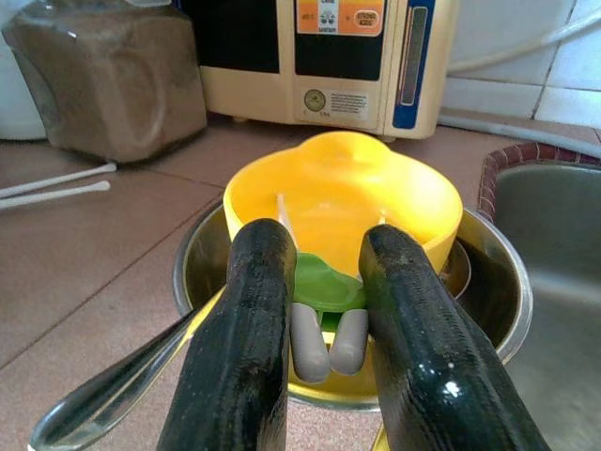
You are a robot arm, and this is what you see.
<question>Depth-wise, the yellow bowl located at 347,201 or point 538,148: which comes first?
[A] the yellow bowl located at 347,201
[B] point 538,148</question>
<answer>[A]</answer>
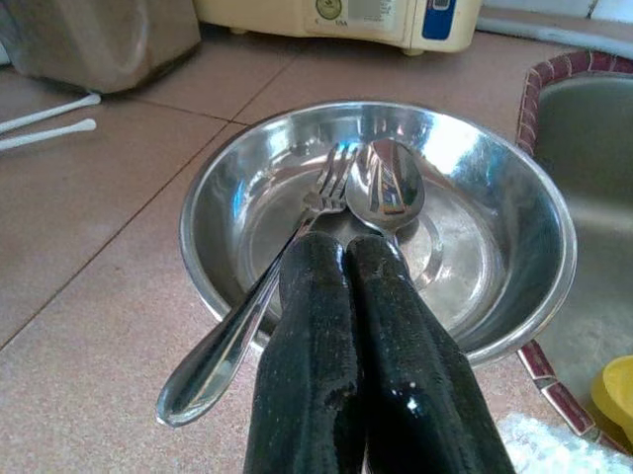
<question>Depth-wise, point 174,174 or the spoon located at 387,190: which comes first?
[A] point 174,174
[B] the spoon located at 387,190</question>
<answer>[B]</answer>
